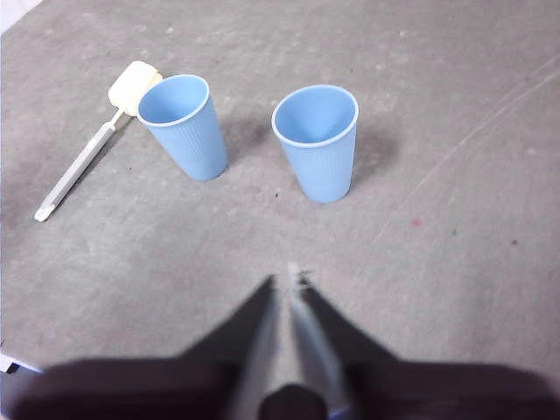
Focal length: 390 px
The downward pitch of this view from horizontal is 53 degrees.
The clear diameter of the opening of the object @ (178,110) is 7.5cm.
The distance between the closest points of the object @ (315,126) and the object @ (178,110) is 7.6cm.
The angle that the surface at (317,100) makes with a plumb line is 7 degrees.
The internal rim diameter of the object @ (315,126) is 7.5cm.
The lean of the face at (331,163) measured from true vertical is 7 degrees.
